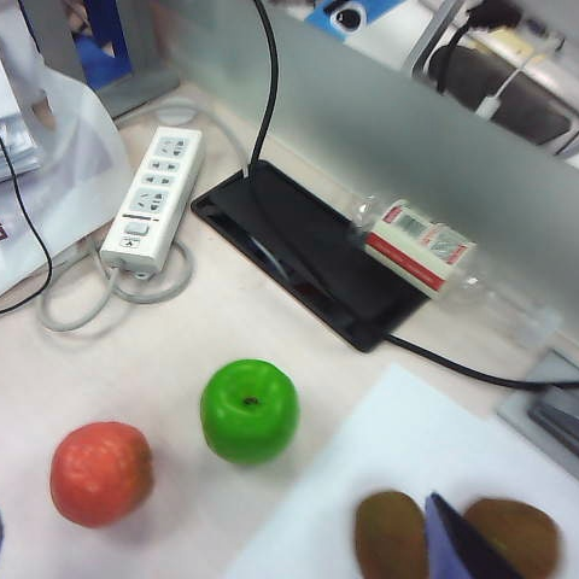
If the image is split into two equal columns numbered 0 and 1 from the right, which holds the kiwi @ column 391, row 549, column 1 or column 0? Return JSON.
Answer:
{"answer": "column 0"}
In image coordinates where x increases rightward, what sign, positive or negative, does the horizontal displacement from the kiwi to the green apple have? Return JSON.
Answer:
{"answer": "negative"}
